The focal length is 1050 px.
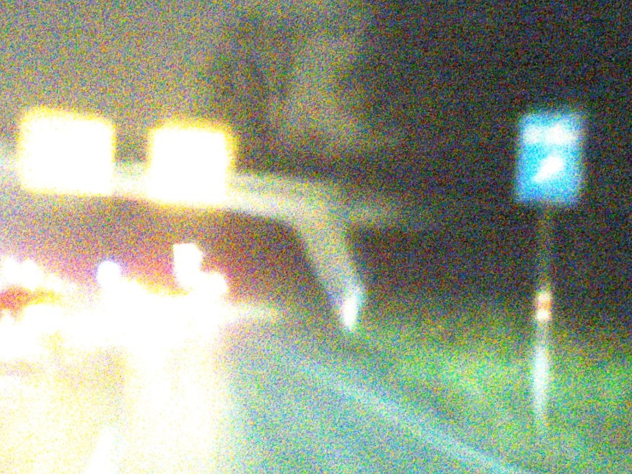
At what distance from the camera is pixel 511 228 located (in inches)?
459

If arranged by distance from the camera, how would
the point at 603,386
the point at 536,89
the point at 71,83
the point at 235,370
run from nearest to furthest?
the point at 536,89, the point at 603,386, the point at 71,83, the point at 235,370

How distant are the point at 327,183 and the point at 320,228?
3235mm

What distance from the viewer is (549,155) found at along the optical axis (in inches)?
459

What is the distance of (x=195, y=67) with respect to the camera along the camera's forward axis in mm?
45737

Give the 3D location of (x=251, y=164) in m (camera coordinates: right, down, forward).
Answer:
(-2.87, -3.06, 46.65)

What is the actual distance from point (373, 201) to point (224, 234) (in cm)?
977

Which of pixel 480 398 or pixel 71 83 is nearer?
pixel 480 398

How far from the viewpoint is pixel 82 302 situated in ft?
143

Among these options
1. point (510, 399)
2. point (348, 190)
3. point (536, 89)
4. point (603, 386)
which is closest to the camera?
point (536, 89)

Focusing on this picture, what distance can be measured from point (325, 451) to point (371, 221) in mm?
43758

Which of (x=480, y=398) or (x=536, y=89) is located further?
(x=480, y=398)

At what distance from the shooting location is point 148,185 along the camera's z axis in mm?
45405

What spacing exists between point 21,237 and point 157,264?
587cm

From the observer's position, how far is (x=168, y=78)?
45573 millimetres

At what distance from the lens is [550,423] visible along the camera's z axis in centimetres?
1152

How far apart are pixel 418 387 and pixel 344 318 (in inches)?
1298

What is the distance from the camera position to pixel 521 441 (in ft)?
33.9

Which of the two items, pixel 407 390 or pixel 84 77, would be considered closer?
pixel 407 390

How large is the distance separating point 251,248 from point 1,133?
1178 cm

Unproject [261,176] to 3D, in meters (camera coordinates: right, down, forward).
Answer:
(-2.43, -2.59, 46.94)

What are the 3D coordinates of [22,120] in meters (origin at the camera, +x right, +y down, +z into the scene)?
(-12.12, -4.63, 42.71)

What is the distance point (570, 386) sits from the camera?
51.4 feet
